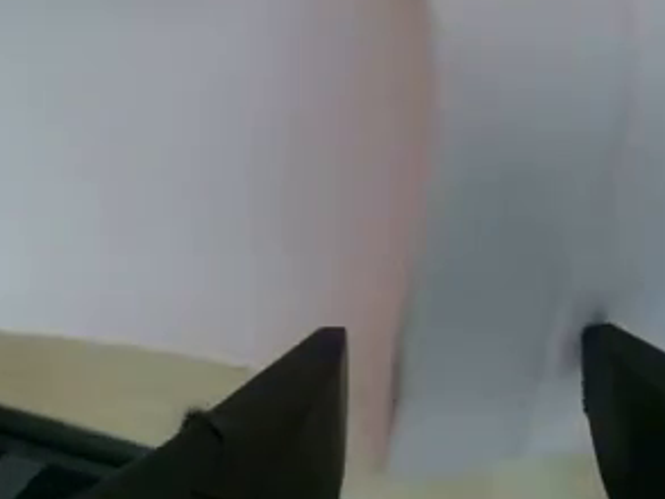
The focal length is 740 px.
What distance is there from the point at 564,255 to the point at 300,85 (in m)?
0.051

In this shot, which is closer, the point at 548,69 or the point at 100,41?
the point at 548,69

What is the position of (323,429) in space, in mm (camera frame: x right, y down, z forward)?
(-1, 21, 86)

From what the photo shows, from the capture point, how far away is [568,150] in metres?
0.091

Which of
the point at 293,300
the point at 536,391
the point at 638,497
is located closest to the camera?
the point at 638,497

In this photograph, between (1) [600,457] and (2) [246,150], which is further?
(2) [246,150]

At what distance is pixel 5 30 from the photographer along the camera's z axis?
0.123 m

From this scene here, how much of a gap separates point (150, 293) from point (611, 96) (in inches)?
3.75

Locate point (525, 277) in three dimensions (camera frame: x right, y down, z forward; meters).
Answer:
(0.027, 0.004, 0.101)

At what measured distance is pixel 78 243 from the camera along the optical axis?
14.2cm

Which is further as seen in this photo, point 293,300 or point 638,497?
point 293,300

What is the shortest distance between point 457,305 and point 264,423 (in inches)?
1.49

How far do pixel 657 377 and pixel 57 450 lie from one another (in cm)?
18.3

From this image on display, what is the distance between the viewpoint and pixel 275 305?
0.475 ft

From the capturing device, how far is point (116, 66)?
124 millimetres

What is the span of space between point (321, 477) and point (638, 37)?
0.214 feet

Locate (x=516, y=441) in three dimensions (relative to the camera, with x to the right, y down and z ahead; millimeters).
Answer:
(30, 31, 119)

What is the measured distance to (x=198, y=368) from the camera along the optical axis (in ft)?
0.648

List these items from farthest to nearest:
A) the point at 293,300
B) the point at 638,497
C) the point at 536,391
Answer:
1. the point at 293,300
2. the point at 536,391
3. the point at 638,497

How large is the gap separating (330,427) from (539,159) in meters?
0.042

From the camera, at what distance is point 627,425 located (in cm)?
8.7

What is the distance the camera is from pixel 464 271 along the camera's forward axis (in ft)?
0.325

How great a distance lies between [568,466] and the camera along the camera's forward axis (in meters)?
0.204
